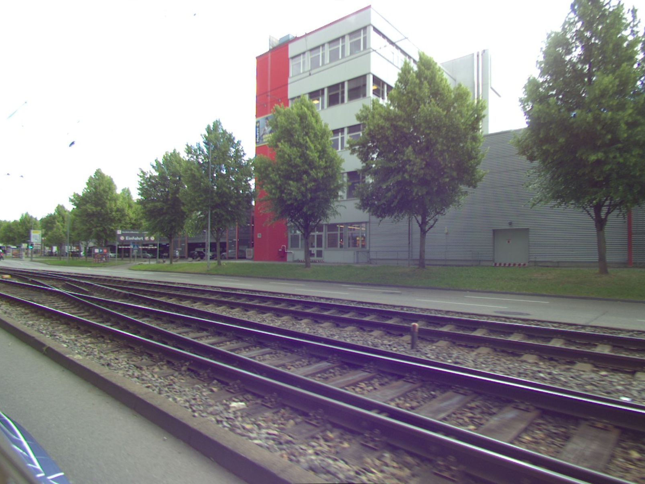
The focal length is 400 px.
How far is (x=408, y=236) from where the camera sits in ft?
86.7

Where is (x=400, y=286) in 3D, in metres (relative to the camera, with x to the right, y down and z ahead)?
(4.21, 2.30, 21.37)

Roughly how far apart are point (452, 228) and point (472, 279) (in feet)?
32.3

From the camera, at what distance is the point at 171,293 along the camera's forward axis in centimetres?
1503

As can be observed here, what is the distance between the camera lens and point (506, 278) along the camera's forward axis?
1942cm

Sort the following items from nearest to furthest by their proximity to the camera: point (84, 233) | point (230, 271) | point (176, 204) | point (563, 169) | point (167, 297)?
point (167, 297) < point (563, 169) < point (230, 271) < point (176, 204) < point (84, 233)

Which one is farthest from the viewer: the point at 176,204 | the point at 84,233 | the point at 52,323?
the point at 84,233

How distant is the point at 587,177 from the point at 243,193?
26902 mm

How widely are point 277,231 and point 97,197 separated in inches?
1164

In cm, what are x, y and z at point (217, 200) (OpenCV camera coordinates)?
(-905, -350, 3519)

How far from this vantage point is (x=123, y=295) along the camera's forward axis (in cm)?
1294

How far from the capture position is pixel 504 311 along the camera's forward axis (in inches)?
394

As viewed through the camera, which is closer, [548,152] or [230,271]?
[548,152]

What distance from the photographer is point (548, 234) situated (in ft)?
82.9

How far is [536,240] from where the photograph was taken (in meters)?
25.7

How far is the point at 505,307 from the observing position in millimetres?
11046

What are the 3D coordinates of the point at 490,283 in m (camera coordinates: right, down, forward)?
(8.11, 1.95, 19.04)

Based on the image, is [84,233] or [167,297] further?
[84,233]

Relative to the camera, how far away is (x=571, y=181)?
17.2 m

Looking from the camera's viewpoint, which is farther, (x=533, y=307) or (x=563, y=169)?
(x=563, y=169)

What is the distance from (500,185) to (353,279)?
1233cm

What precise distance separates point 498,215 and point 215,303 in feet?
73.5

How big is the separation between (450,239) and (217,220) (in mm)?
19998
